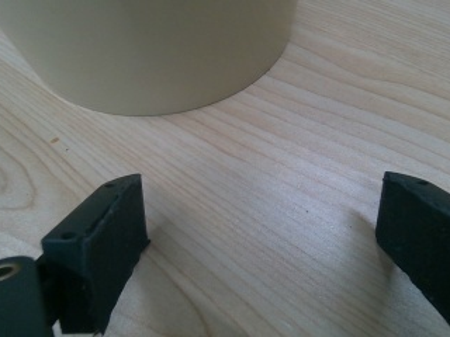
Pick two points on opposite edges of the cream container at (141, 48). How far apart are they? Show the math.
Physical span ≈ 10.6 cm
Edge pixels: (24, 58), (279, 58)
Apparent span = 279 − 24 = 255 px
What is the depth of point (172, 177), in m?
0.114
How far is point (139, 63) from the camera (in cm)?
10.3
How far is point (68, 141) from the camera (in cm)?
12.2
